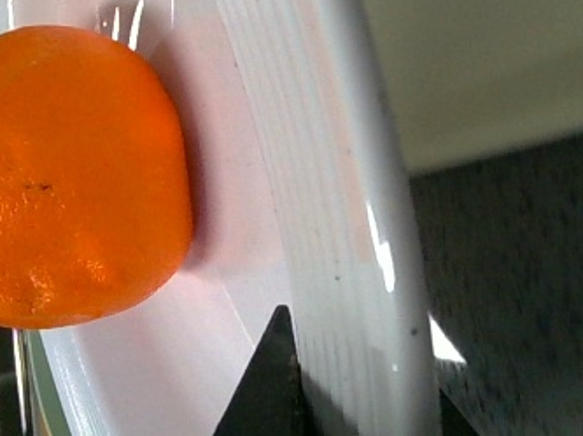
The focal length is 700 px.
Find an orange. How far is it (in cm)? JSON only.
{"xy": [51, 132], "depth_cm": 14.2}
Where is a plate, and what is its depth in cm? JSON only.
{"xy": [242, 2], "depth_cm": 7.2}
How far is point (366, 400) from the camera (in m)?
0.067
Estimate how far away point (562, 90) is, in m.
0.159
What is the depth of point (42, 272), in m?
0.141
